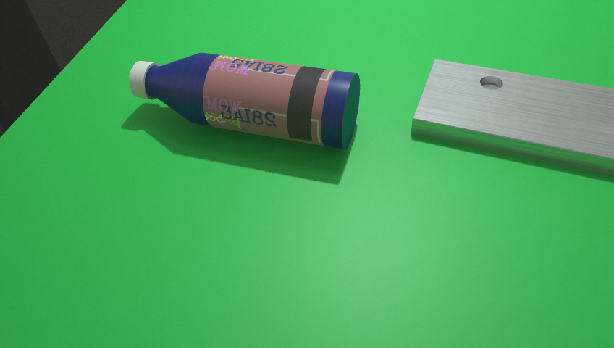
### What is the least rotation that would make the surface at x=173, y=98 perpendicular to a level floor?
14 deg

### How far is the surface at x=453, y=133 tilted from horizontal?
90 deg

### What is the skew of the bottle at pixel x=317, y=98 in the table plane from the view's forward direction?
69 deg

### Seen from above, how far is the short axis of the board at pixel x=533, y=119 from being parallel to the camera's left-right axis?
65 deg

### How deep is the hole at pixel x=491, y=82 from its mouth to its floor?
0.7 centimeters

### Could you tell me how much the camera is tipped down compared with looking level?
47 deg

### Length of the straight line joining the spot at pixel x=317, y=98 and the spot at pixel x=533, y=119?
16.3 centimeters

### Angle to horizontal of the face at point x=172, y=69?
29 deg

